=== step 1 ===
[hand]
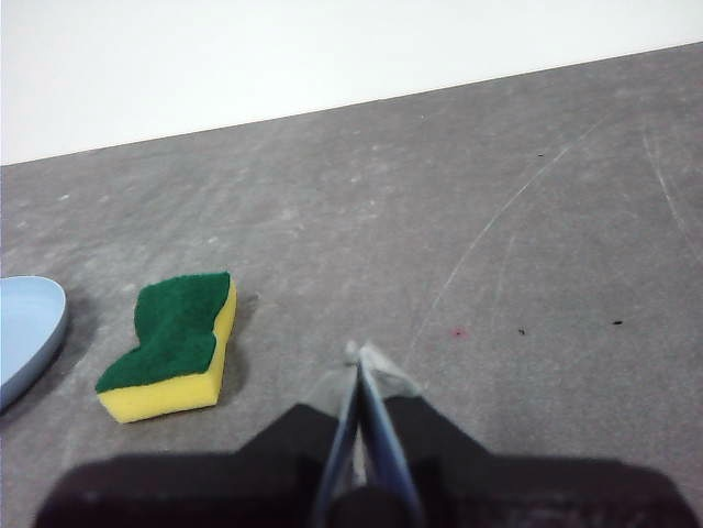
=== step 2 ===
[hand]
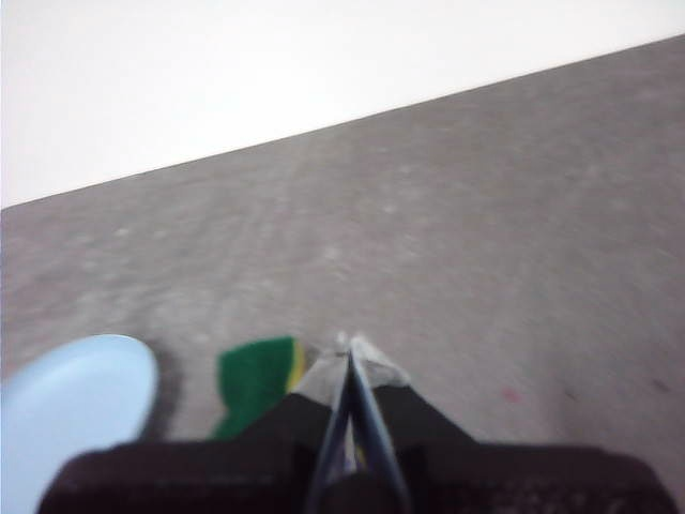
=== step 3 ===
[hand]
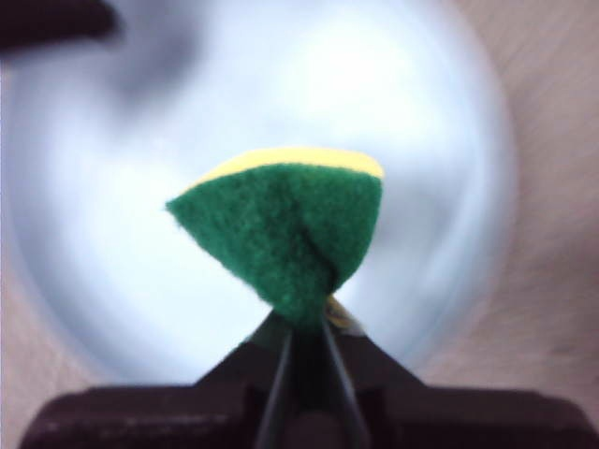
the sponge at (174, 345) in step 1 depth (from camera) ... 300 mm
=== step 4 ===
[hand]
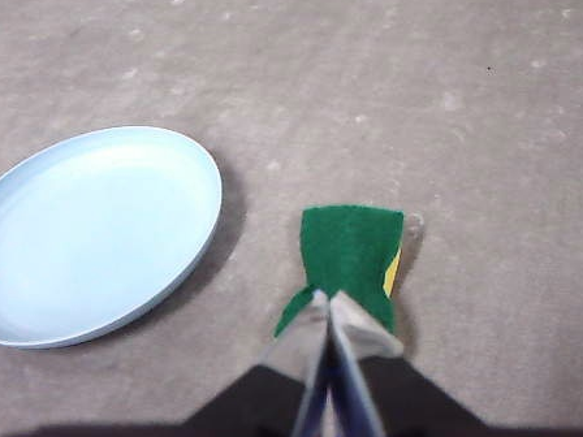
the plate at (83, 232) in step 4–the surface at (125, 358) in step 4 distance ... 120 mm
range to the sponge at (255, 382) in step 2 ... 360 mm
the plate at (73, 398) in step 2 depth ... 454 mm
